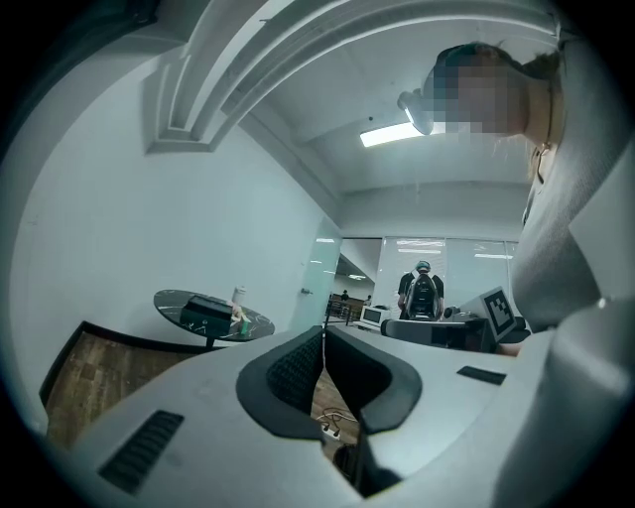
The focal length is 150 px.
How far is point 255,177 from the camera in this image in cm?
158.1

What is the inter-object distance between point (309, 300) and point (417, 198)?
2.677 metres

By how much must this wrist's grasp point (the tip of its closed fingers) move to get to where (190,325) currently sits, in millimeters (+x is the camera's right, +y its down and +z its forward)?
(-562, 256, 370)

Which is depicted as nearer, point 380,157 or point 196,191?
point 196,191

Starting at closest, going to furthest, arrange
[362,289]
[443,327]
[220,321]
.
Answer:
[443,327], [220,321], [362,289]

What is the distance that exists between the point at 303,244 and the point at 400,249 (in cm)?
168.1

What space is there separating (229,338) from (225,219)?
1225 millimetres

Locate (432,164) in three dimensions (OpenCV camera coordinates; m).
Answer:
(1.892, -1.514, 1.974)

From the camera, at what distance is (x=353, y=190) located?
3274mm

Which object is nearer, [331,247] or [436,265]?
[436,265]

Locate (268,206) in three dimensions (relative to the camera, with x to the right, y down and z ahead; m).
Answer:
(-0.648, -0.578, 1.765)

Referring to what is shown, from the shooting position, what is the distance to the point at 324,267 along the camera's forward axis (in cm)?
277.6

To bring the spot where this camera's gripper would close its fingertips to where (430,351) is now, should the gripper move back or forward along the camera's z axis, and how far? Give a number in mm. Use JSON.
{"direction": "back", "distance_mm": 56}

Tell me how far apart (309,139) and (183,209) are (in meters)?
2.055

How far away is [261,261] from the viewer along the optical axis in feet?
5.711

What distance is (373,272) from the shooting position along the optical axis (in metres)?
4.295

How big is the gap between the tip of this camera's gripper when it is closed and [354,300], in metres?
4.462

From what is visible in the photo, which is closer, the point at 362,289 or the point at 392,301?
the point at 392,301

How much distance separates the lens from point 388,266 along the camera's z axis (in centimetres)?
247.3

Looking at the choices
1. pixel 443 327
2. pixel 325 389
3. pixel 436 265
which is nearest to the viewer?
pixel 443 327

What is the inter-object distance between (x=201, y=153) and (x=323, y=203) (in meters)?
2.269

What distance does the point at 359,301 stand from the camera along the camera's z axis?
13.627 ft

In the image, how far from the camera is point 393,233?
2591 millimetres

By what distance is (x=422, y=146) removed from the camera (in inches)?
69.65

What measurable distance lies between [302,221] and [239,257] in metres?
1.097

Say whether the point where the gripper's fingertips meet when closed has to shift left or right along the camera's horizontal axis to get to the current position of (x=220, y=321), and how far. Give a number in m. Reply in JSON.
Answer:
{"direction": "left", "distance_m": 0.474}

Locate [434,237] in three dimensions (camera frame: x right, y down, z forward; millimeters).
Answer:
(1910, -263, 2167)
